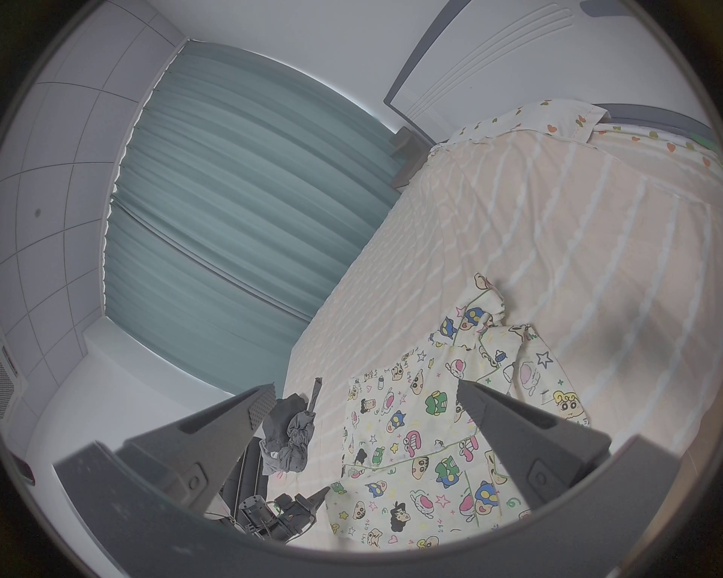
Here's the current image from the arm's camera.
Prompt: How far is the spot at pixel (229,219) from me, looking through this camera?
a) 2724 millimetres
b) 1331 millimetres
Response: b) 1331 millimetres

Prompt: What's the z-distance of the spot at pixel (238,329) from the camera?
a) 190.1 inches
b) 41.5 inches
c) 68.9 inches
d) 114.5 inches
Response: c) 68.9 inches

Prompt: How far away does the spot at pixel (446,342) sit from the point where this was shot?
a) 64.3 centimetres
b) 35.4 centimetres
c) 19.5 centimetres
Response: b) 35.4 centimetres

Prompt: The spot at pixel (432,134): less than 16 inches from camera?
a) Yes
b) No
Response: b) No

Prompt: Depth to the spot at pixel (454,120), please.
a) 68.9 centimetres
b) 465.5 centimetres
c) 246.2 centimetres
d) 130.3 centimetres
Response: a) 68.9 centimetres

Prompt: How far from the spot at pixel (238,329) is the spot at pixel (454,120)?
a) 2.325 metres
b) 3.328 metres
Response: a) 2.325 metres

